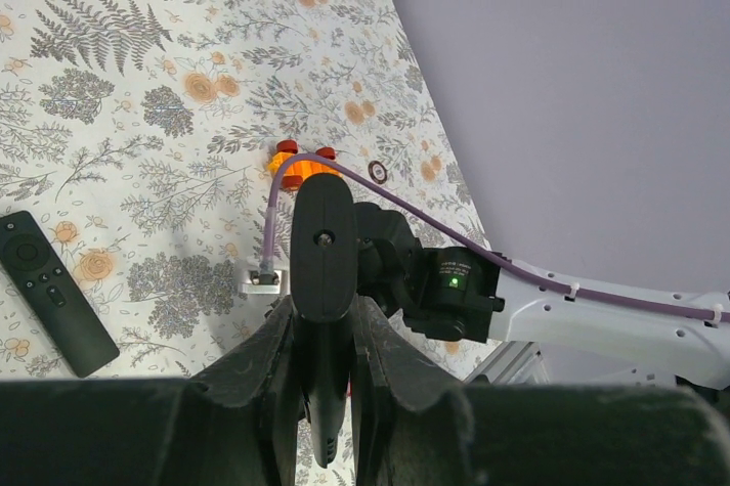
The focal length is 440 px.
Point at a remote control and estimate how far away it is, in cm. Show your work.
Location: (17, 243)
Edges: (1, 218), (100, 366)
Size in pixels = √((100 − 1)² + (366 − 218)²) = 178 px
Real size ≈ 14.8 cm
Distance = focal length × real size / size in pixels = 440 × 14.8 / 178 = 36.6 cm
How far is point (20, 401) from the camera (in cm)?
3.3
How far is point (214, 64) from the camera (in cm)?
55.6
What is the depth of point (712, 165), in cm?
63.7
